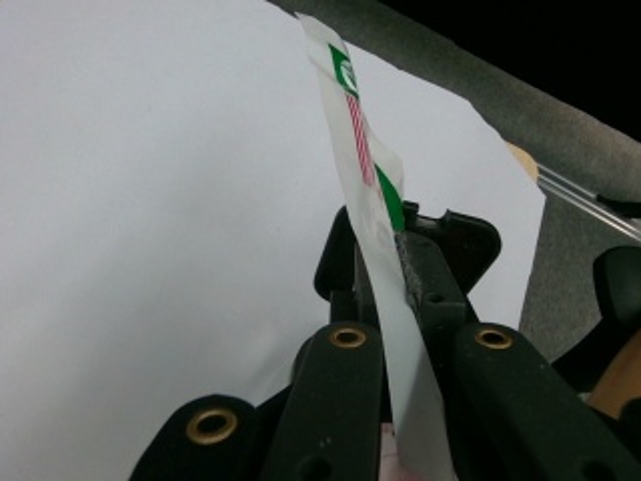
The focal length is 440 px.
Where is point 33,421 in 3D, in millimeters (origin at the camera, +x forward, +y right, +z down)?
(258, -162, 103)

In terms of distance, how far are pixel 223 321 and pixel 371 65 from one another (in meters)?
0.290

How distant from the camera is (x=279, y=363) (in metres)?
0.295

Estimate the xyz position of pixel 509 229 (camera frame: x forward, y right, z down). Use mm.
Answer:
(374, 168, -10)

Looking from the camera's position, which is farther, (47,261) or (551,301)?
(551,301)

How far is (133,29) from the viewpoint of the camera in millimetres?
399

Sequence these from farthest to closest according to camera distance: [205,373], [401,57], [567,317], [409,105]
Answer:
[401,57]
[567,317]
[409,105]
[205,373]

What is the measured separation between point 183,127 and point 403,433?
0.341 m

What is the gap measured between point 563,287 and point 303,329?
3.390ft

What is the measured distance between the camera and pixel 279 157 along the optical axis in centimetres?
36.7

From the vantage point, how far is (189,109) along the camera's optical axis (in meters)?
0.372

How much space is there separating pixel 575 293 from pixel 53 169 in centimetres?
118.0

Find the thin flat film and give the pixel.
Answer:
(371, 201)

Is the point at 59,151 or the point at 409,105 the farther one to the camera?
the point at 409,105

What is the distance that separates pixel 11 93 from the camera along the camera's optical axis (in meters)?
0.348

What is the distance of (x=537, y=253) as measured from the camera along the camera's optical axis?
3.719 feet

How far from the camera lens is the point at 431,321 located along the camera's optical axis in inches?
3.23

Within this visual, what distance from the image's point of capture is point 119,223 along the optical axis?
0.318m
